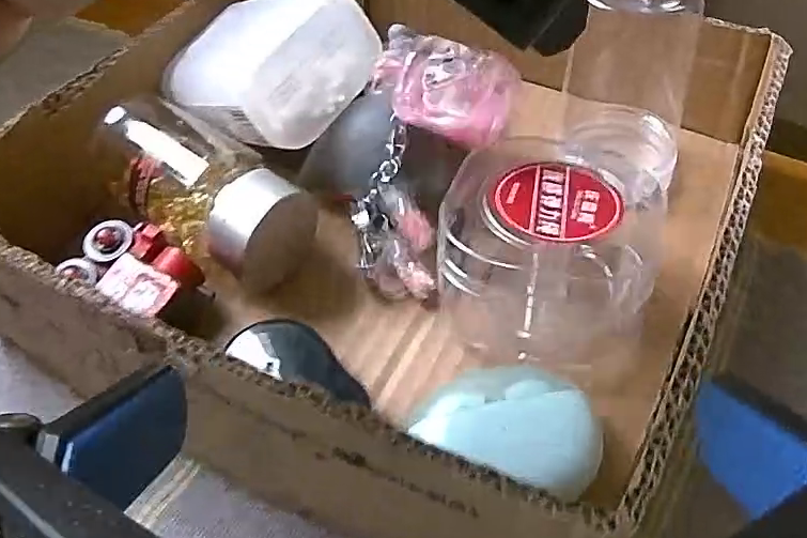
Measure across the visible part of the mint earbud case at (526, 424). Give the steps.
Actual size ≈ 5.0 cm
Endpoints: (440, 388), (600, 456)
Apparent size = √((600 − 440)² + (456 − 388)²) = 174 px
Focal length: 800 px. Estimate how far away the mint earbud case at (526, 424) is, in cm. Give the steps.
Depth = focal length × actual size / apparent size = 800 × 5.0 / 174 = 23.0 cm
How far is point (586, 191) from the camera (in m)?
0.27
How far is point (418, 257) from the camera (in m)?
0.28
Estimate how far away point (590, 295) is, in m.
0.24
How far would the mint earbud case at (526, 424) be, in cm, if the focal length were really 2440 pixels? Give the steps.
Depth = focal length × actual size / apparent size = 2440 × 5.0 / 174 = 70.1 cm
